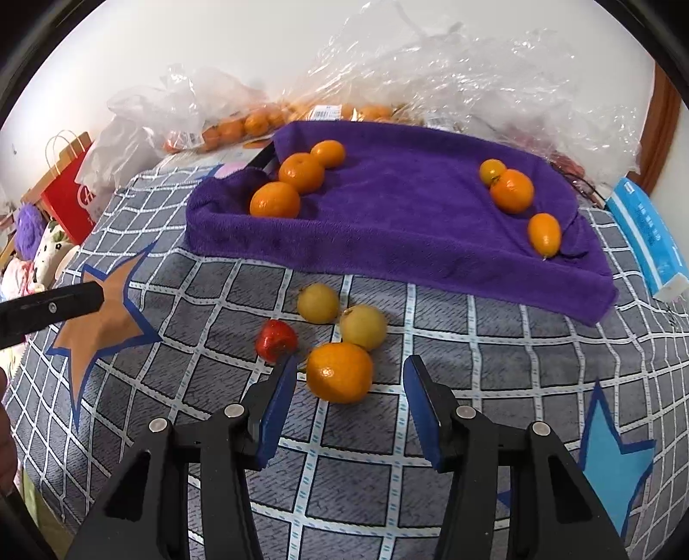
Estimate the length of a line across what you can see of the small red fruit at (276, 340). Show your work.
Physical span ≈ 2.3 cm
Edges: (263, 359), (289, 325)
Span in the image = √((289 - 263)² + (359 - 325)²) = 43 px
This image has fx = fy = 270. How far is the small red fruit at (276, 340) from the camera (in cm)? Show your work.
Distance from the camera = focal length × physical span / span in the image = 270 × 2.3 / 43 = 14.4 cm
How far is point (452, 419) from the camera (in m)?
0.072
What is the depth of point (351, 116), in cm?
30.3
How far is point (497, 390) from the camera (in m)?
0.129
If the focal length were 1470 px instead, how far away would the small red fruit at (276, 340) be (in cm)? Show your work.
Distance from the camera = focal length × physical span / span in the image = 1470 × 2.3 / 43 = 78.6 cm
